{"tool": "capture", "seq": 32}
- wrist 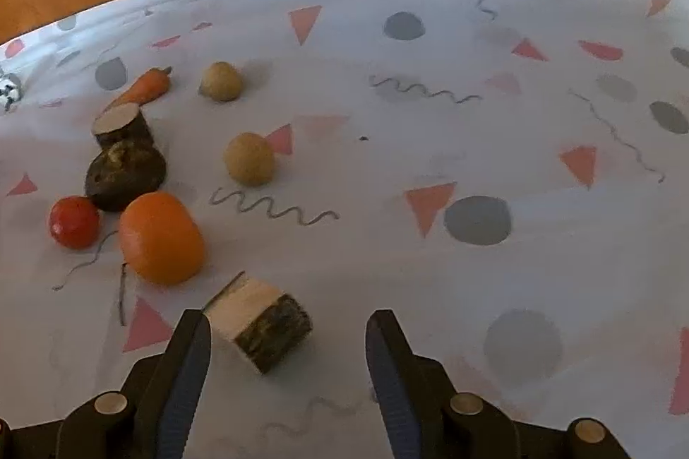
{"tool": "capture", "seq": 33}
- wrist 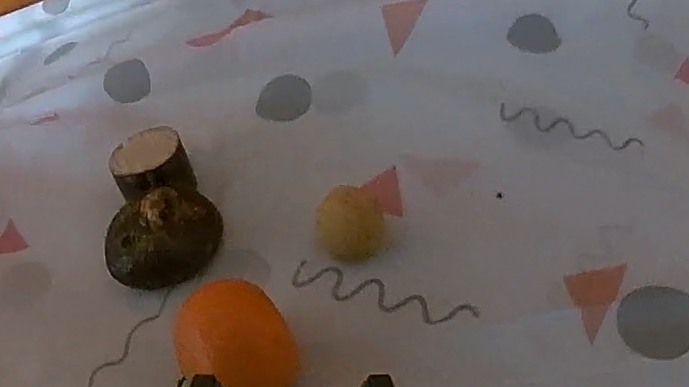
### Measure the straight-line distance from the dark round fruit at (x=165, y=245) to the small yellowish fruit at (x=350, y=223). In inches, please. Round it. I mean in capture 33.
As the crow flies, the dark round fruit at (x=165, y=245) to the small yellowish fruit at (x=350, y=223) is 3 in.

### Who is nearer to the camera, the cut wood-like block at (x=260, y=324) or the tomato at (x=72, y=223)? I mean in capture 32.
Of the tomato at (x=72, y=223) and the cut wood-like block at (x=260, y=324), the one nearer the lens is the cut wood-like block.

